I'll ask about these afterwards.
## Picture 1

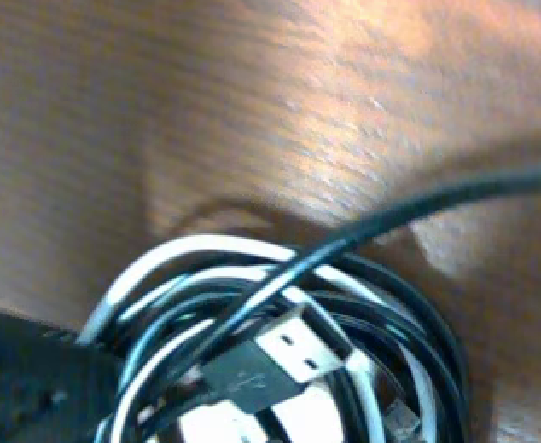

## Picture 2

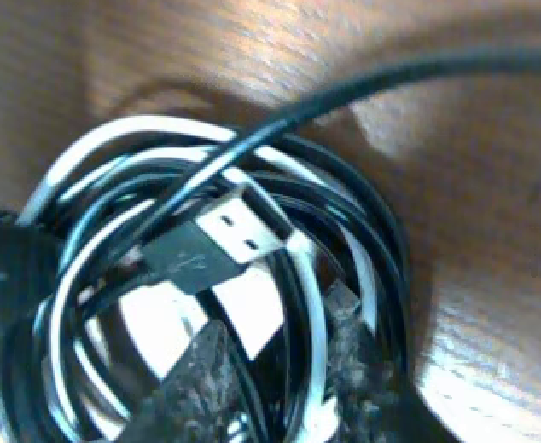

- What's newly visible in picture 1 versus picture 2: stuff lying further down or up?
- Up
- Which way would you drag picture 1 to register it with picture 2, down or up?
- Up
